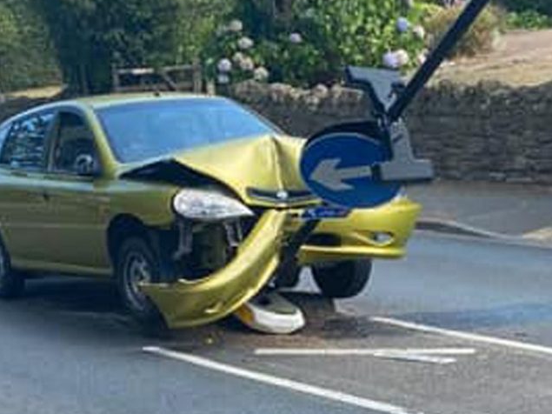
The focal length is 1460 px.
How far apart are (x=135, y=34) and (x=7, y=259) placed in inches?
722

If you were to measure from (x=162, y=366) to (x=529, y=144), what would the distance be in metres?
10.5

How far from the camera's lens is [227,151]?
382 inches

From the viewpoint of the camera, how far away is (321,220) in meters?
9.43

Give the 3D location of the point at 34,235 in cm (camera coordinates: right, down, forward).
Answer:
(-189, 22, 1141)

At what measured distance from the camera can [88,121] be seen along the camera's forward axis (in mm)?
10791

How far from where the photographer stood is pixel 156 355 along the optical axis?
9395 mm

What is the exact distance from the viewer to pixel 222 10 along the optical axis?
91.2 ft

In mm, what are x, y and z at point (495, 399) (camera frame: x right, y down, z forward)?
(1158, 1014, 7697)

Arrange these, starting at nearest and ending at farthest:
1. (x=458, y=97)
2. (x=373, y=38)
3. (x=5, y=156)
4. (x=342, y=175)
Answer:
(x=342, y=175) → (x=5, y=156) → (x=458, y=97) → (x=373, y=38)

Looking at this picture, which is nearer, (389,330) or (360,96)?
(389,330)

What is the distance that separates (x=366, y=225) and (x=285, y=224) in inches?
25.3

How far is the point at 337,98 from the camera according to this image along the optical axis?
2224 centimetres

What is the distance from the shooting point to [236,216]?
9.22 m

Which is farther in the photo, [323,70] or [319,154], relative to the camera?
[323,70]

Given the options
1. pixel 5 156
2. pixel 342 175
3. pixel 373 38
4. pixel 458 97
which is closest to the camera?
pixel 342 175

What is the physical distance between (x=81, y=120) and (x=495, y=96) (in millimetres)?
9259

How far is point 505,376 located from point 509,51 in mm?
24494

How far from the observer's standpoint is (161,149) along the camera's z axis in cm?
1049

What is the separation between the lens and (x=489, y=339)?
941 centimetres

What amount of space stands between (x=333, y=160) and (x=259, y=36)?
58.5 feet

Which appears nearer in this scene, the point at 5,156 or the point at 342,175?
the point at 342,175

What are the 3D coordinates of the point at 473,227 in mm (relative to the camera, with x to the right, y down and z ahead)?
(2194, 227, 16239)
